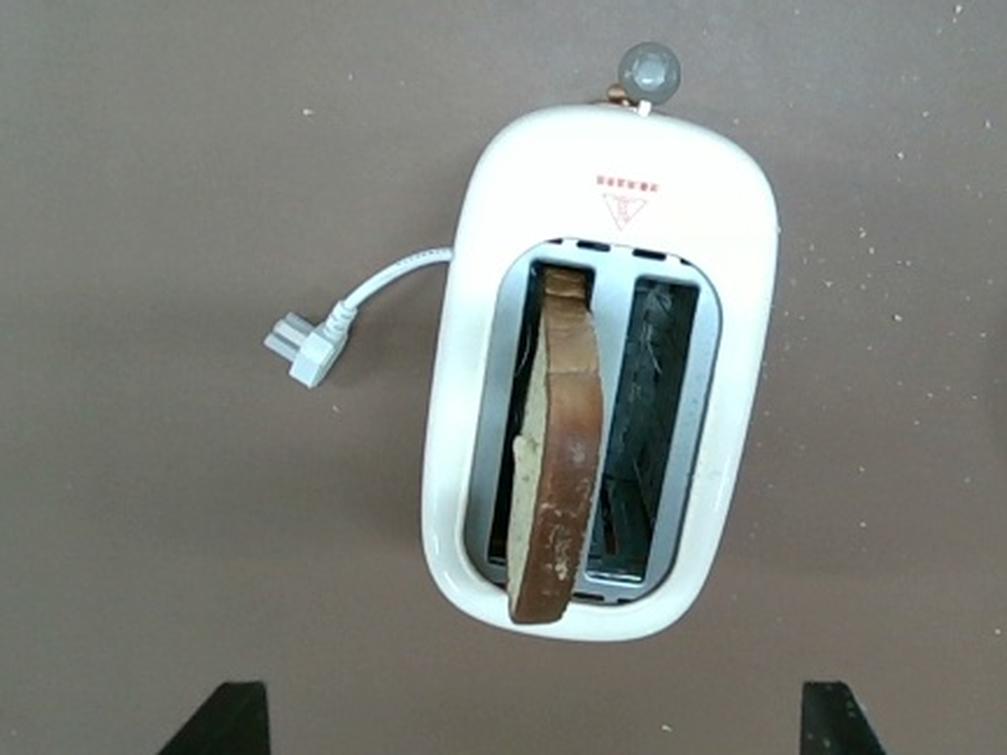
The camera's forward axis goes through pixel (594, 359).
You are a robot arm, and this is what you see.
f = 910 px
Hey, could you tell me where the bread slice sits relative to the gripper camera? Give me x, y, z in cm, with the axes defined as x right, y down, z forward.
(-1.2, 2.7, 28.8)
